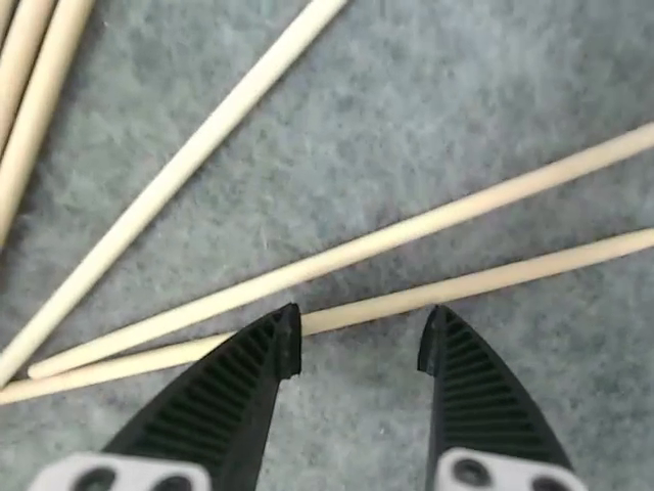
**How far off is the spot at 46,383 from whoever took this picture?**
0.138 m.

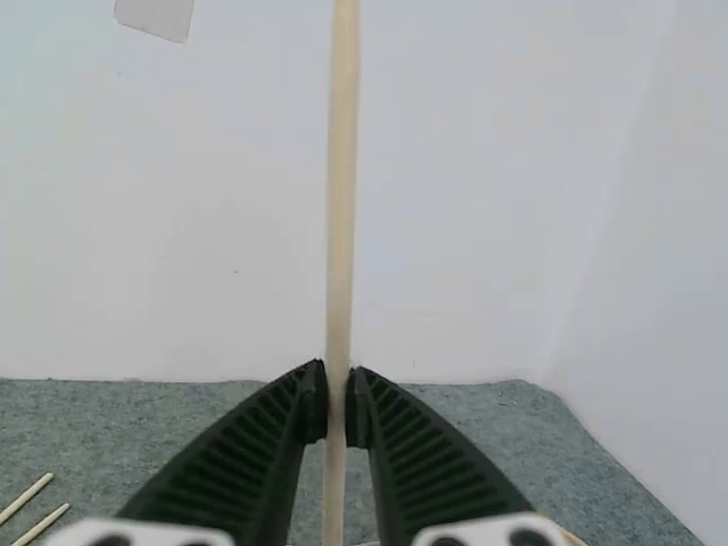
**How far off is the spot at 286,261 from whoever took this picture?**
0.534 m.

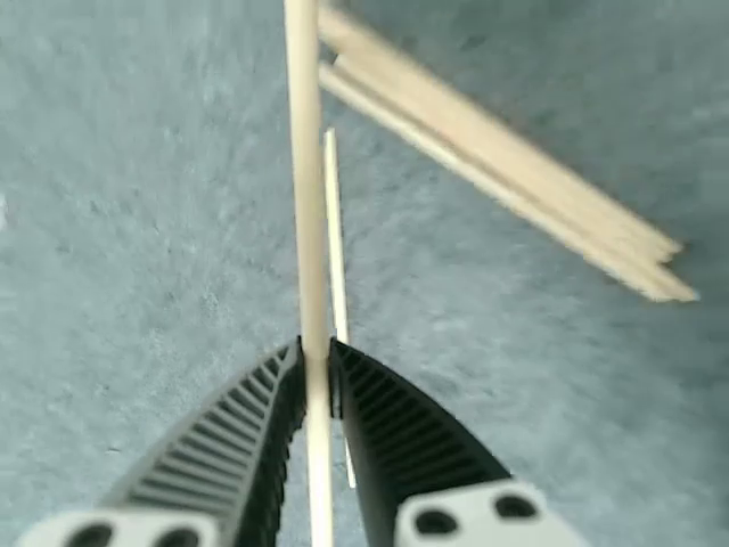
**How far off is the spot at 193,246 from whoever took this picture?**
0.266 m.

